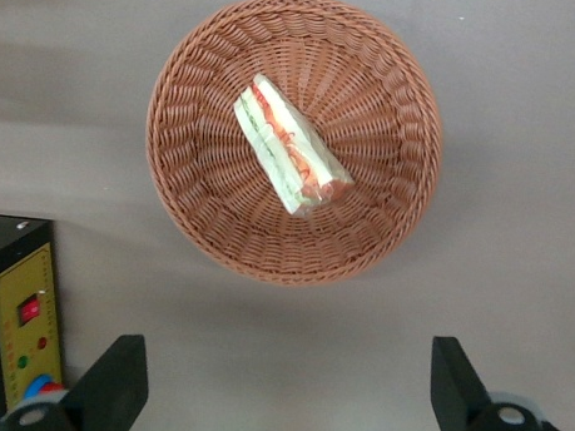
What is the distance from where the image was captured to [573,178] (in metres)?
0.504

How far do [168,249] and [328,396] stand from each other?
276mm

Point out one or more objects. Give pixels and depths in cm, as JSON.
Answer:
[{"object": "basket", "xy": [207, 207], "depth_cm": 54.4}, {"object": "sandwich", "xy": [290, 144], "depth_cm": 43.4}]

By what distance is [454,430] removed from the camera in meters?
0.121

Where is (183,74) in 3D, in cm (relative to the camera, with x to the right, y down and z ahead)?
(-10.2, -13.9, 48.0)

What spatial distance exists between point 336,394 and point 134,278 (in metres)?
0.291

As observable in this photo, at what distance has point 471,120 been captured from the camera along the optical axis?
1.633 feet

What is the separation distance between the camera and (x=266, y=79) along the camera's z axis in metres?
0.471

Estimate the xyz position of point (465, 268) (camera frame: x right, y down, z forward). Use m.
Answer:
(0.207, 0.062, 0.554)

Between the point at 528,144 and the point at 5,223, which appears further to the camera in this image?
the point at 5,223

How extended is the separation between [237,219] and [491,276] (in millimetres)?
301

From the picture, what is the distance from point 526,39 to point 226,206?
0.365 m

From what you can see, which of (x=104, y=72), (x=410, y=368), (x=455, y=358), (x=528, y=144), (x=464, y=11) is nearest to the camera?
(x=455, y=358)

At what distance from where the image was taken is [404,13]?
1.545 feet

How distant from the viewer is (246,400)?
2.137 feet

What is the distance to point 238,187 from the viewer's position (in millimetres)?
545

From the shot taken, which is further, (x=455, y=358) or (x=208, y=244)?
(x=208, y=244)

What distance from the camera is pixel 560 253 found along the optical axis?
534mm
